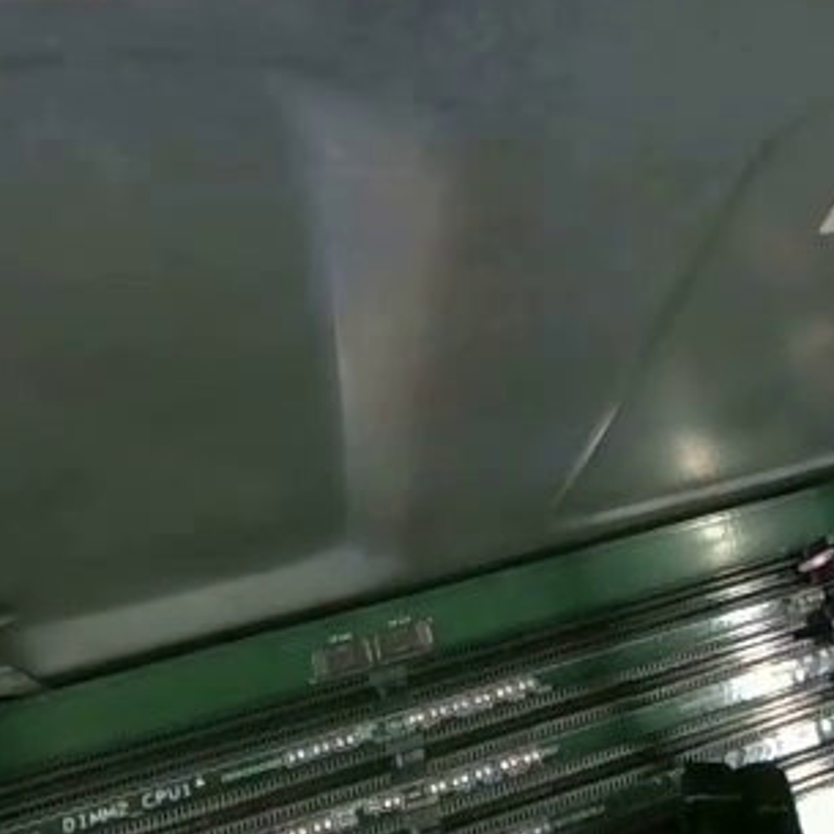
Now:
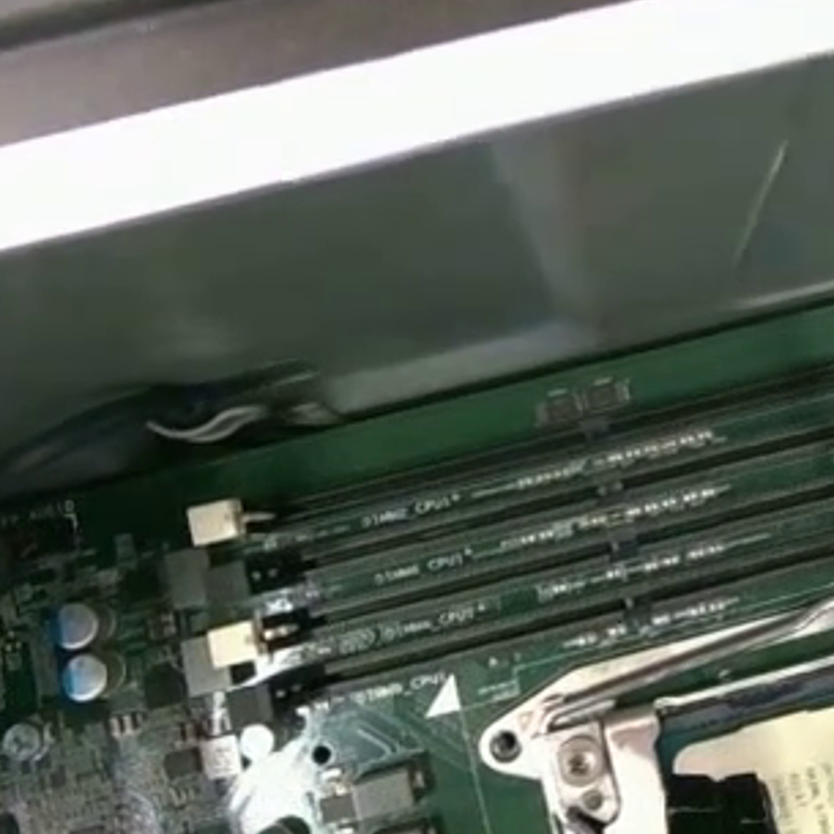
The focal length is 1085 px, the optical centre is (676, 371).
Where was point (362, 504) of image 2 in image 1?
[61, 801]
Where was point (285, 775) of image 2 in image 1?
out of view
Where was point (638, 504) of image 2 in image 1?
[444, 777]
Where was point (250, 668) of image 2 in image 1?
out of view
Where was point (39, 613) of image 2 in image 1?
out of view
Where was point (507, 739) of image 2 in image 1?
out of view
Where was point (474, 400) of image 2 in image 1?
[231, 651]
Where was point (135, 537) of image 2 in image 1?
out of view
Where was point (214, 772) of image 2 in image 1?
out of view
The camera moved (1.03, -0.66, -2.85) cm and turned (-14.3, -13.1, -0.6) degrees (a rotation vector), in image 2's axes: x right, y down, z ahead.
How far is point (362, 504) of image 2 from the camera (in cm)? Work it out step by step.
Match in image 1: (61, 801)
Lens distortion: too large to triangulate
Depth by eye ≈ 19.5 cm
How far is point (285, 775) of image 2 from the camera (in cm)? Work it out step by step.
Match in image 1: out of view, so can't triangulate
Depth by eye ≈ 19.0 cm
